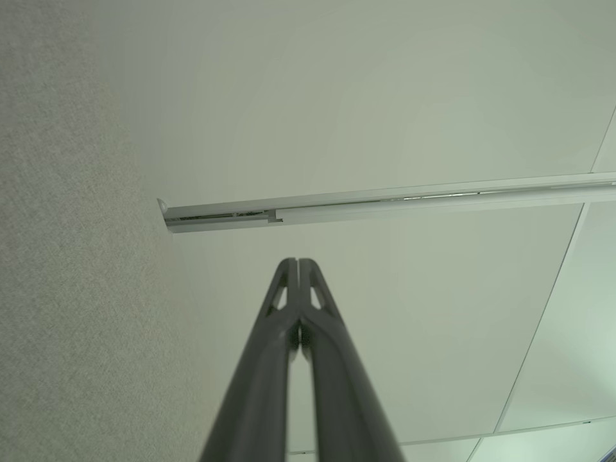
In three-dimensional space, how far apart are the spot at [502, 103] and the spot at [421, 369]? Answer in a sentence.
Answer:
In the real scene, the spot at [502, 103] and the spot at [421, 369] are separated by 33 in, point to point.
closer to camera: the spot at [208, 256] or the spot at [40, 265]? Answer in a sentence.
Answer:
Of the spot at [208, 256] and the spot at [40, 265], the one in front from the camera's view is the spot at [40, 265].
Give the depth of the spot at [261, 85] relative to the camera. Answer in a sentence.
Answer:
In this image, the depth of the spot at [261, 85] is roughly 24 in.
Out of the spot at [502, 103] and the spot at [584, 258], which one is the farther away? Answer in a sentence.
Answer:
Of the two, the spot at [502, 103] and the spot at [584, 258], the farther is the spot at [584, 258].
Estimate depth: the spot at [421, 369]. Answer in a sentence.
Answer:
The spot at [421, 369] appears at a camera distance of 41 in.
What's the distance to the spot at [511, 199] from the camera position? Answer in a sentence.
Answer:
In camera coordinates, the spot at [511, 199] has a depth of 30 in.
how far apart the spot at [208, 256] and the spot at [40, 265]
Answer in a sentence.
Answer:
A string stretched from the spot at [208, 256] to the spot at [40, 265] would measure 24 in.
